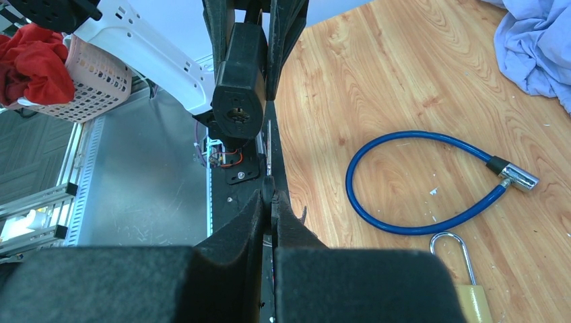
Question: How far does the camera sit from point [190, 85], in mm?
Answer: It's 442 mm away.

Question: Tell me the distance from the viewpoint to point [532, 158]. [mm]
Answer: Around 414 mm.

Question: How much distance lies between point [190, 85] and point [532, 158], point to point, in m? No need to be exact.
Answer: Somewhere around 0.51 m.

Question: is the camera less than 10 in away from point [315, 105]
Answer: No.

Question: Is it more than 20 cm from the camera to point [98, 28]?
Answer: Yes.

